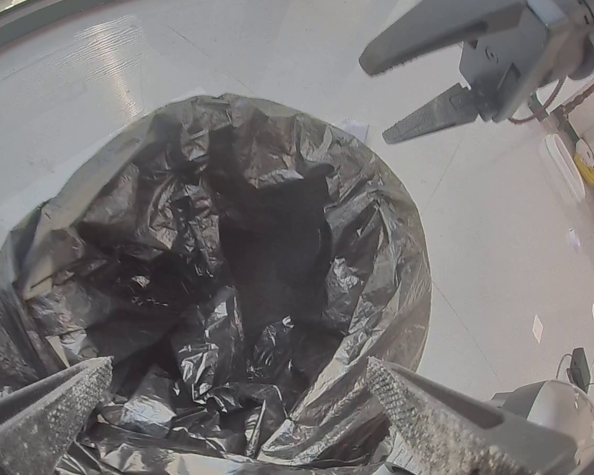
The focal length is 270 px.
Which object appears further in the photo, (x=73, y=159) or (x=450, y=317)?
(x=450, y=317)

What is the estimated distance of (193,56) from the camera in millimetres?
477

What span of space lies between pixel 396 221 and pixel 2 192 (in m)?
0.50

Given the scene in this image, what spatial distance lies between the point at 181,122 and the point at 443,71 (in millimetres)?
1266

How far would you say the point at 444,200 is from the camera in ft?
2.11

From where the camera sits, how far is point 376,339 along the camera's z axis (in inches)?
5.44

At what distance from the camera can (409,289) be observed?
0.526 ft

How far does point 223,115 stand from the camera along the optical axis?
14.6cm

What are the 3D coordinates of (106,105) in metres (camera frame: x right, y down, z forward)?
(-0.317, -0.234, 0.364)

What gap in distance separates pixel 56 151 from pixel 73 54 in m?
0.26

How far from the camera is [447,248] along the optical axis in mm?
587

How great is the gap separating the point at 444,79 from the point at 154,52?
1048 mm

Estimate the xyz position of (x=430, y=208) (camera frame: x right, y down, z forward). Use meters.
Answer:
(0.305, -0.064, 0.610)

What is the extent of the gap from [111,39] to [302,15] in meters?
0.58

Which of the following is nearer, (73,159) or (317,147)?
(317,147)

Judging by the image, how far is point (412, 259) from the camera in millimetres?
168

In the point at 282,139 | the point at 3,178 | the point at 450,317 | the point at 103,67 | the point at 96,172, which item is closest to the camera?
the point at 96,172

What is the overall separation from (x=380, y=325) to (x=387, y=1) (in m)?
1.69

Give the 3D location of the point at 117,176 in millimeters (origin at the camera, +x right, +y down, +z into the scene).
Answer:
(-82, -29, 106)

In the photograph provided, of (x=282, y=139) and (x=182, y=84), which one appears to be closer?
(x=282, y=139)

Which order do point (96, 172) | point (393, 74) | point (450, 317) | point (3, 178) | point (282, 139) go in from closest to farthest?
point (96, 172), point (282, 139), point (3, 178), point (450, 317), point (393, 74)

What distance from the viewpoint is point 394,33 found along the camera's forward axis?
9.0 cm

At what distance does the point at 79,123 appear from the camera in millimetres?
333
